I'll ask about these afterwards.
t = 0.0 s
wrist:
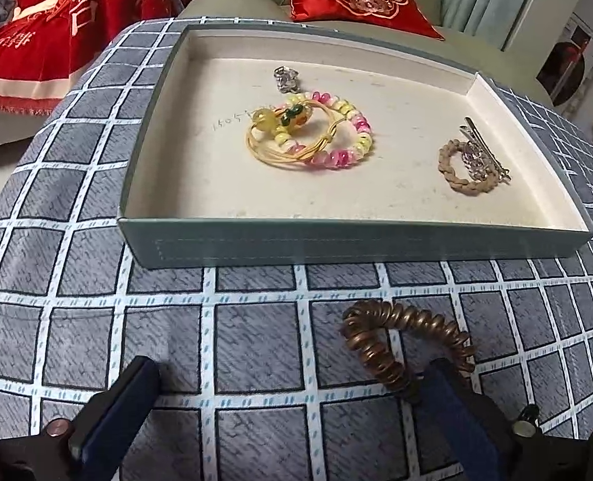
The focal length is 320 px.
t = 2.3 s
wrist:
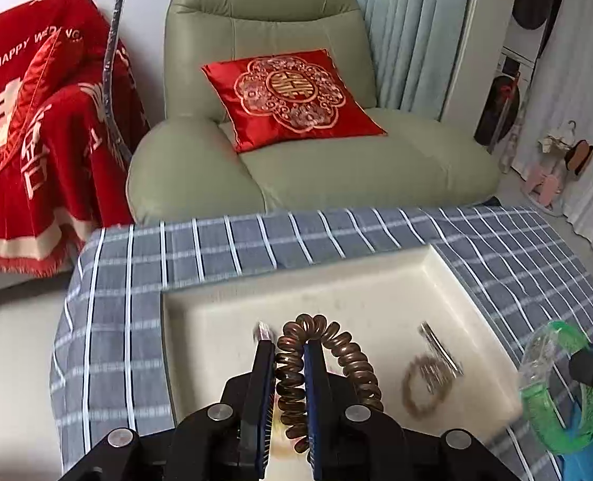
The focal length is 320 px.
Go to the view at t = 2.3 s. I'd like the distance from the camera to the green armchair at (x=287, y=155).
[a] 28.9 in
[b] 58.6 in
a

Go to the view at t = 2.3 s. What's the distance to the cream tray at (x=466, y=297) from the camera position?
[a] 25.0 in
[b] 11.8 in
b

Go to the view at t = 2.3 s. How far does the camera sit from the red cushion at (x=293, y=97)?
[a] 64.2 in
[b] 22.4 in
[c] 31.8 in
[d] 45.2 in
c

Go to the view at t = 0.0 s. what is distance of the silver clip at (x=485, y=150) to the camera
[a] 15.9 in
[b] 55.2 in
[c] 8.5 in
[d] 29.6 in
c

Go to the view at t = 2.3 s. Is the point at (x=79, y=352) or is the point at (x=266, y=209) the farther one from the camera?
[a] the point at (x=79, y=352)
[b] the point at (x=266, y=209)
b

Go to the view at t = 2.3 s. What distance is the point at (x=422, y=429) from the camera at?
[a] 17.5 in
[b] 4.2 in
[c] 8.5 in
c

